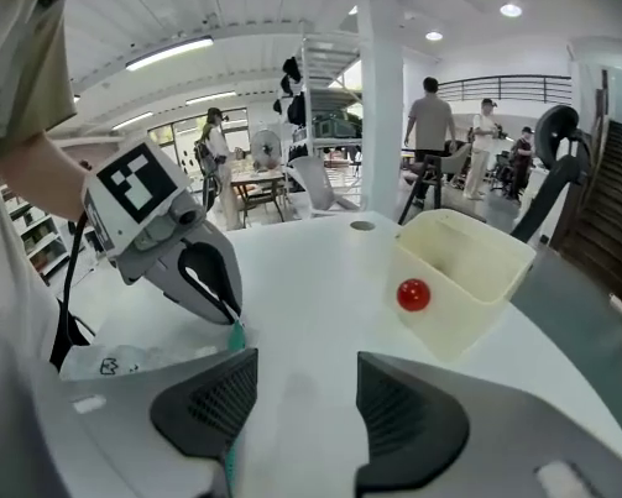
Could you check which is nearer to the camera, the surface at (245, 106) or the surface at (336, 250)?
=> The surface at (336, 250)
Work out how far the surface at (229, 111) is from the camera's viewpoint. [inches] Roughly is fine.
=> About 185 in
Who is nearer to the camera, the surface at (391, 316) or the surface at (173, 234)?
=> The surface at (173, 234)
